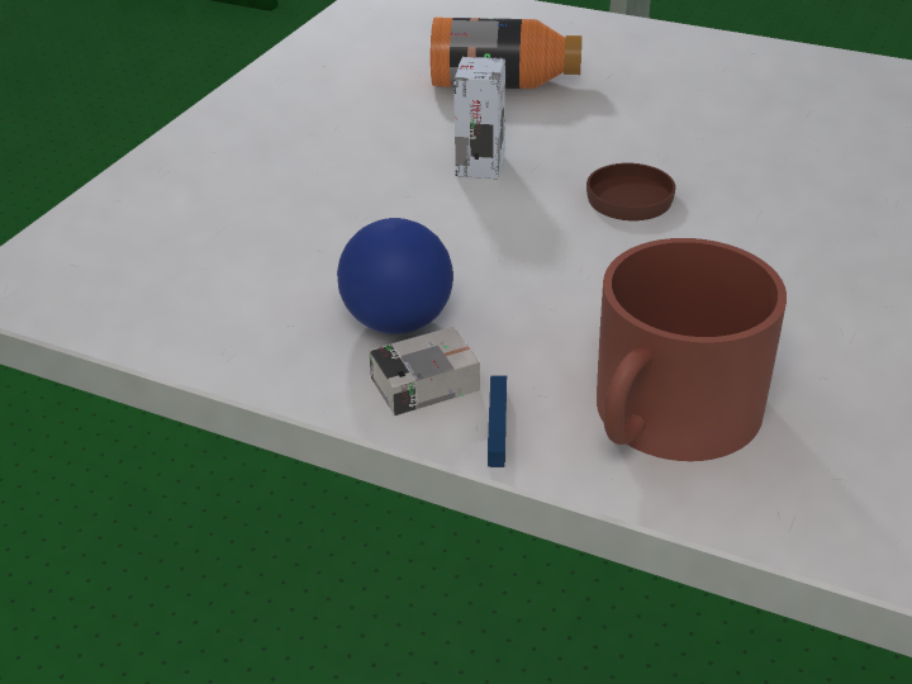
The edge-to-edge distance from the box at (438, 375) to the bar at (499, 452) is 0.006 m.
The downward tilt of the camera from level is 38°.
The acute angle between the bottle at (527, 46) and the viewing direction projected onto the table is 84°.
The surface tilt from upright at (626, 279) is 0°.
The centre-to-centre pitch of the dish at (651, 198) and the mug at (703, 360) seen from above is 0.215 m.
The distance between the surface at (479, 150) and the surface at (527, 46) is 0.132 m.
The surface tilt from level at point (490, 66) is 0°.
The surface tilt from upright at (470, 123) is 0°.
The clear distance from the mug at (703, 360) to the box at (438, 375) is 0.063 m.
